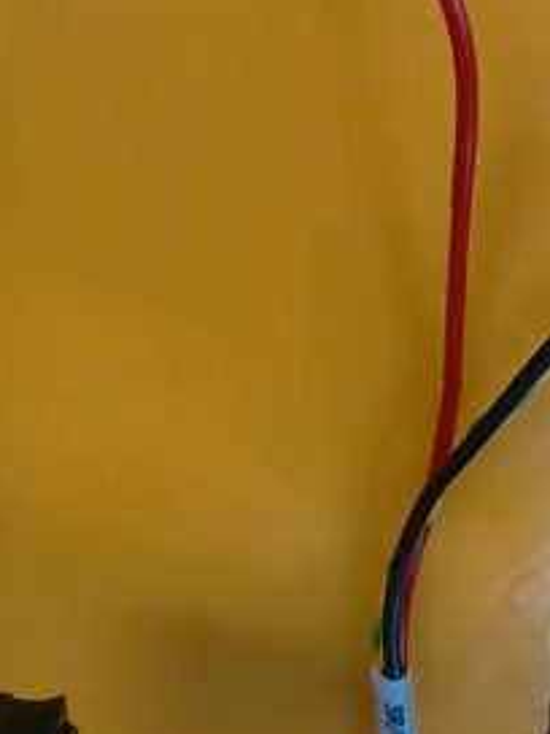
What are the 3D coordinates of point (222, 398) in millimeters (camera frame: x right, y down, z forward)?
(-5, 3, 115)

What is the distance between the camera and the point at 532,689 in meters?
0.132

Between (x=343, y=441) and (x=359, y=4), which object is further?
(x=343, y=441)

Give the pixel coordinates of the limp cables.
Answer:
(397,694)

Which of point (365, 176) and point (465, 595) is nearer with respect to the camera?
point (365, 176)

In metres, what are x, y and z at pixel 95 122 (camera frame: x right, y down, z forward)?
(-0.017, -0.024, 0.101)

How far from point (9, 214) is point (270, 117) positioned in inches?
1.09

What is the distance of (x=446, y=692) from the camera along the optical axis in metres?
0.133

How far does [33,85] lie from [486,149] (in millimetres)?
44

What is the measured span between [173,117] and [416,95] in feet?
0.077

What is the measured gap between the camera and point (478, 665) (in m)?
0.131

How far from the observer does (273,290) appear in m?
0.109

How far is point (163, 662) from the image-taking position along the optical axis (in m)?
0.130

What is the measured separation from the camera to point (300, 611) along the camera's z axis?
0.417ft

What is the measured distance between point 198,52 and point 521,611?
0.074 metres

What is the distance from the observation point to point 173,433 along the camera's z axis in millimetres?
117

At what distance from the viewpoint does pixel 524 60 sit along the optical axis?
0.098 m
